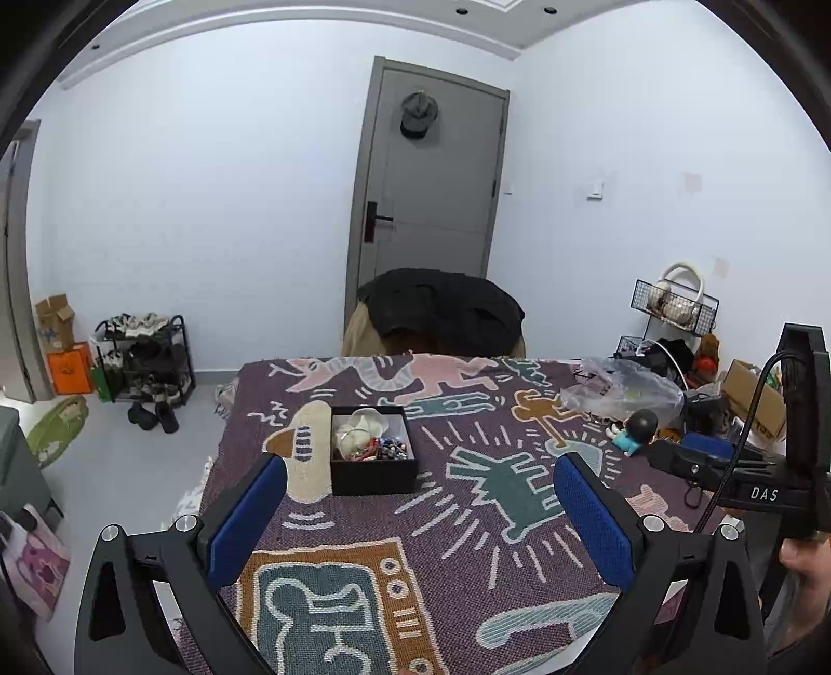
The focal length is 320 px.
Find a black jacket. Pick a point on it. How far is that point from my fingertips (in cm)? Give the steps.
Where the fingertips would meet: at (417, 444), depth ≈ 13.1 cm
Black jacket: at (442, 312), depth ≈ 89.3 cm
Forward = object depth - fingertip depth = 89.3 - 13.1 = 76.2 cm
Right of the fingertips ≈ 6.8 cm
Down from the fingertips ≈ -17.2 cm
Distance = sqrt(forward^2 + right^2 + down^2) = sqrt(76.2^2 + 6.8^2 + (-17.2)^2) = 78.4 cm
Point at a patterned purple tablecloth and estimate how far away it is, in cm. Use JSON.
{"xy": [468, 525], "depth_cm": 34.0}
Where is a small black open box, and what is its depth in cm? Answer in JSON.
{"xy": [373, 469], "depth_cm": 34.8}
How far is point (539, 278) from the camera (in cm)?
149.7
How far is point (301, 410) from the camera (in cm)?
50.5
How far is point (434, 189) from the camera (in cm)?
167.3
